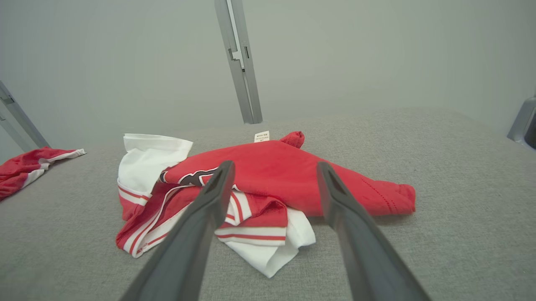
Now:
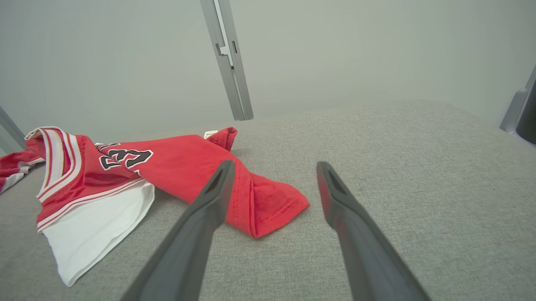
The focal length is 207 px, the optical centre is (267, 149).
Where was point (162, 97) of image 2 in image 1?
[174, 98]
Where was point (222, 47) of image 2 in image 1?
[234, 52]
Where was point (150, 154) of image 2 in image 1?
moved
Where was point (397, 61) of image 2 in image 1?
[405, 68]
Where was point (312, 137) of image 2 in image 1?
[323, 141]
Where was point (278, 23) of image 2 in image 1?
[290, 29]
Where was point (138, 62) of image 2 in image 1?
[153, 65]
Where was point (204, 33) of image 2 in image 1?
[217, 38]
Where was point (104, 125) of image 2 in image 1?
[116, 124]
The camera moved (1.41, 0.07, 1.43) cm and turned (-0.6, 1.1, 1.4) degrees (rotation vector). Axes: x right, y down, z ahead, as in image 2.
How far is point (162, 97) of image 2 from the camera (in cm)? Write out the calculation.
Same point in image 1: (174, 98)
Lens distortion: small
With the camera's turn undone = (174, 98) rotated by (0.6, -1.1, -1.4) degrees = (168, 98)
Disparity in x = 168 - 162 = 6 px, too small to triangulate
Estimated depth ≈ 74.3 cm
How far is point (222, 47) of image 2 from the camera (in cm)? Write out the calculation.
Same point in image 1: (234, 52)
Lens distortion: small
With the camera's turn undone = (234, 52) rotated by (0.6, -1.1, -1.4) degrees = (227, 50)
Disparity in x = 227 - 222 = 5 px, too small to triangulate
Estimated depth ≈ 64.8 cm
